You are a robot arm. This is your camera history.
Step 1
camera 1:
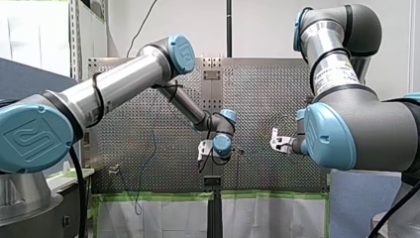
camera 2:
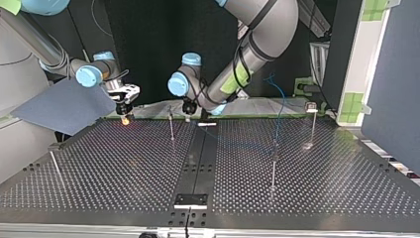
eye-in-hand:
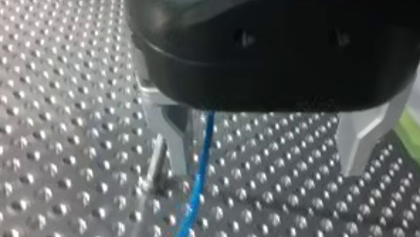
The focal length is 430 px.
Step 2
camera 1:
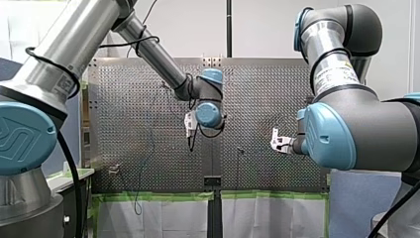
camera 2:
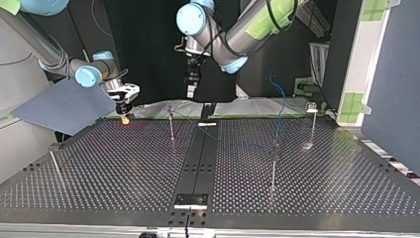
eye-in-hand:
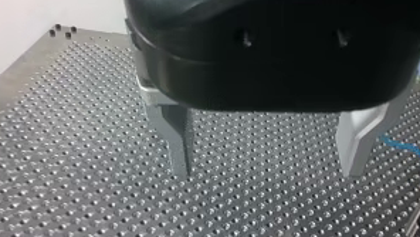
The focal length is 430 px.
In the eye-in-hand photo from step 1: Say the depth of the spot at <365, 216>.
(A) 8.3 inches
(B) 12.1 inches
(B)
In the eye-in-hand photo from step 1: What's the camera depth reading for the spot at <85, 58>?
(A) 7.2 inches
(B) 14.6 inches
(B)
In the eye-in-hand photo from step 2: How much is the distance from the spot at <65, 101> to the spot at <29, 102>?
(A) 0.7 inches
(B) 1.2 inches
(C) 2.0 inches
(C)
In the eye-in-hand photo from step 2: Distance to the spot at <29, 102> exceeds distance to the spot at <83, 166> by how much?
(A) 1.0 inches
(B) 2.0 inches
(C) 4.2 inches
(C)
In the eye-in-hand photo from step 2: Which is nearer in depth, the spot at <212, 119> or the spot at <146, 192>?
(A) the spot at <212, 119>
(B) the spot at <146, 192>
(B)
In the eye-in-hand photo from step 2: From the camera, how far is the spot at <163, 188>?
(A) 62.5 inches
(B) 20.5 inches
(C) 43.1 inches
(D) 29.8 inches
(B)
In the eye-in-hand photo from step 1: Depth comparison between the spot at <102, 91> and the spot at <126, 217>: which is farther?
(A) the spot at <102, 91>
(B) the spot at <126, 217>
(A)
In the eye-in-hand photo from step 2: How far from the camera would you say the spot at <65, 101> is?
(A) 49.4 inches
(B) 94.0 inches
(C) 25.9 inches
(C)
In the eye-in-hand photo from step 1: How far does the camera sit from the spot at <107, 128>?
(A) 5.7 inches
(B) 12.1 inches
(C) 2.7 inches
(B)
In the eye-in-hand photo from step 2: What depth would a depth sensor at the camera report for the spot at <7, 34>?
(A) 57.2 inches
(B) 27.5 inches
(A)
